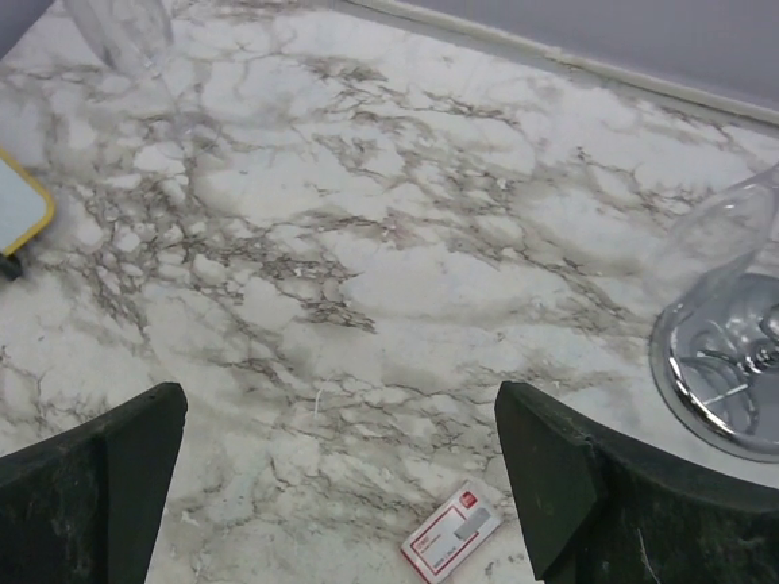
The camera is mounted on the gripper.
Judging by the image, how wide do you think the small red-and-white box is?
Answer: Somewhere near 0.035 metres.
